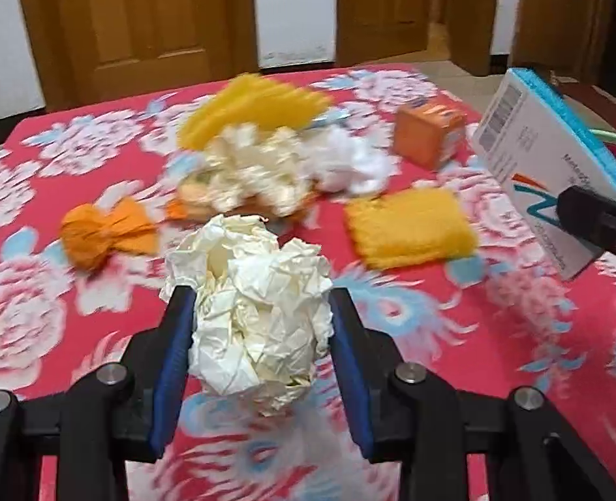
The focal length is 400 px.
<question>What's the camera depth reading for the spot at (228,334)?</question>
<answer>9.6 cm, roughly.</answer>
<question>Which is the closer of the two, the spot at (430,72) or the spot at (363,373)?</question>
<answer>the spot at (363,373)</answer>
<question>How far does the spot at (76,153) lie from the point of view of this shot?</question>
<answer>34.1 cm.</answer>
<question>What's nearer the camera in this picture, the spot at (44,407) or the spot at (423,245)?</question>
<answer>I'd say the spot at (44,407).</answer>
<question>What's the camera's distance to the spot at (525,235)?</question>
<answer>26.6 cm from the camera.</answer>
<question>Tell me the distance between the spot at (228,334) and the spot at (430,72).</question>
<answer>roughly 220.2 cm</answer>
